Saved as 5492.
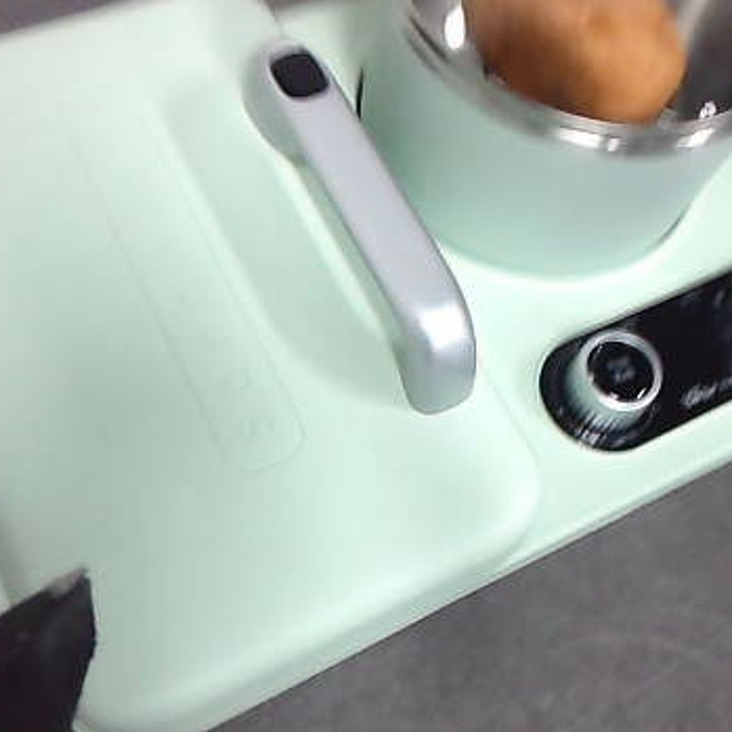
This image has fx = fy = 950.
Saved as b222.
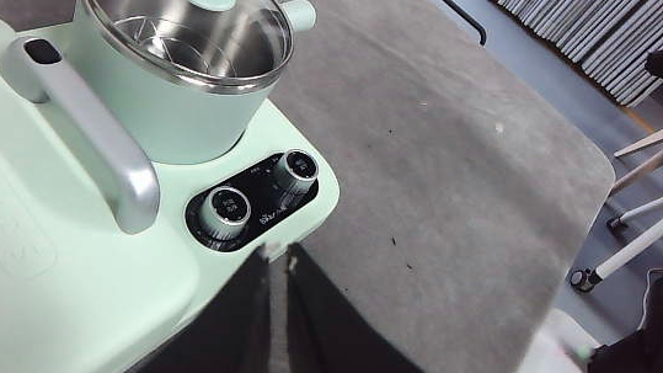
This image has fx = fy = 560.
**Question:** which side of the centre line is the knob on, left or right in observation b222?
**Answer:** left

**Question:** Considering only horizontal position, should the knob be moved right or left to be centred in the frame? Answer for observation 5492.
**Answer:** left

